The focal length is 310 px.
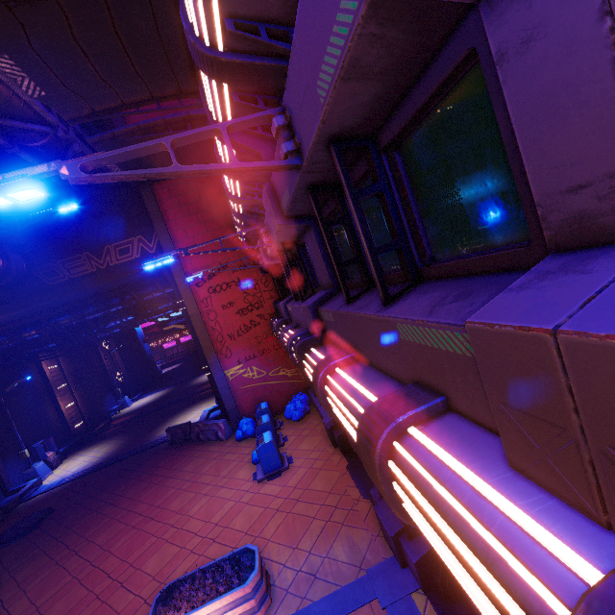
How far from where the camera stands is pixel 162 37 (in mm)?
7465

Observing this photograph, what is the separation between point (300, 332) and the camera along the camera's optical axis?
7.13 metres

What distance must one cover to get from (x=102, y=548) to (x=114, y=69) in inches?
558

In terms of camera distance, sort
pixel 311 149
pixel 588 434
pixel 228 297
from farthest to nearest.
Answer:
1. pixel 228 297
2. pixel 311 149
3. pixel 588 434

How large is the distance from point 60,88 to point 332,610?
43.6 ft

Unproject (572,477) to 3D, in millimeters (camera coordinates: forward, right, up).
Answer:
(1146, 987, -632)

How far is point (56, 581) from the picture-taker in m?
9.16

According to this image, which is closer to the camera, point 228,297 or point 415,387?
point 415,387

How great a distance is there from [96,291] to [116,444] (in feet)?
34.1

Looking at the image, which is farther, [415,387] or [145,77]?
[145,77]

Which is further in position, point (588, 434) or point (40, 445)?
point (40, 445)

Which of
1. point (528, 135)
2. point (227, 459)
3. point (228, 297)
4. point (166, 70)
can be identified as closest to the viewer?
point (528, 135)

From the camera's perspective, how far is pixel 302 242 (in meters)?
7.25

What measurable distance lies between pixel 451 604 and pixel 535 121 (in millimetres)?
7003

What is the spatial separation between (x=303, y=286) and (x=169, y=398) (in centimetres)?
2485

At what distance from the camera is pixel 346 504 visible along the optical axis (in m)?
8.12

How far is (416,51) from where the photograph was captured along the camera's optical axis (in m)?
1.82

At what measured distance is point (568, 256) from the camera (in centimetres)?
138

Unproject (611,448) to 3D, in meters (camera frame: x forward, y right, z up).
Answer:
(0.96, 0.95, -0.44)

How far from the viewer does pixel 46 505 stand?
1470 cm

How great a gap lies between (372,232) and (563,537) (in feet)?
11.0

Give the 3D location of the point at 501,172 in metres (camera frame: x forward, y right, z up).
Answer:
(1.93, 1.22, 0.85)

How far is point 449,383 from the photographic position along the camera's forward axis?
2027 mm
